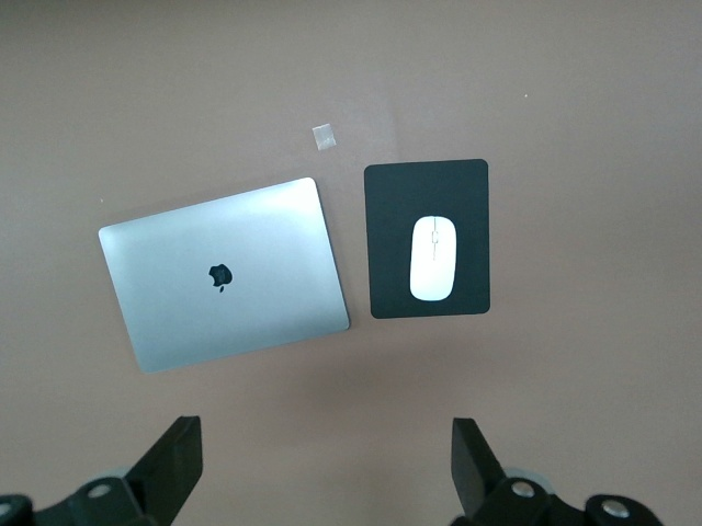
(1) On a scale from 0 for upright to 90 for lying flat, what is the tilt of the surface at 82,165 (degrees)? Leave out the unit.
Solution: 90
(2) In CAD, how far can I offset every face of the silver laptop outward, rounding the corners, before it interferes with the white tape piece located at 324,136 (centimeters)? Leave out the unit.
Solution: 3.9
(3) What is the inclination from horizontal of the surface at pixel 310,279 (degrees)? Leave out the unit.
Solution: 1
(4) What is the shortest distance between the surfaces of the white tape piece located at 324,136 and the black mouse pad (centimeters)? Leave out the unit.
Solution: 5.0
